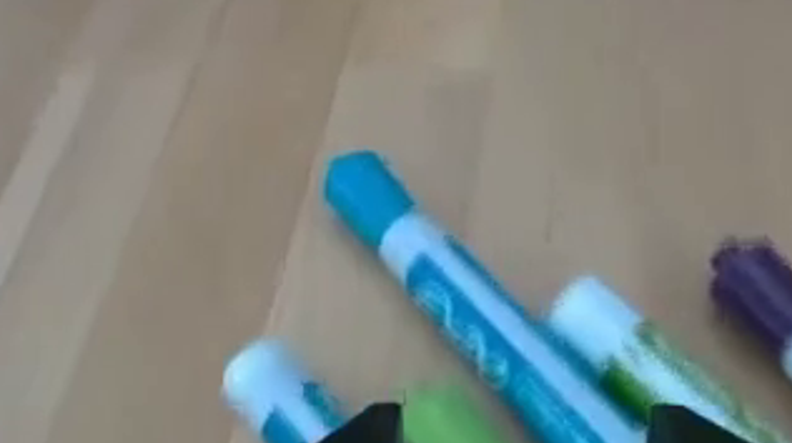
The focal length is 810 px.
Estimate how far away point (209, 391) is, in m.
0.202
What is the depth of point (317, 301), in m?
0.211
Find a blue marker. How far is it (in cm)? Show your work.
Position in the image: (590, 436)
Endpoints: (472, 364), (526, 315)
Apparent size = √((526 − 472)² + (364 − 315)²) = 73 px
True size ≈ 1.7 cm
Depth = focal length × true size ÷ apparent size = 810 × 1.7 ÷ 73 = 18.9 cm
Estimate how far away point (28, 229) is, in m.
0.234
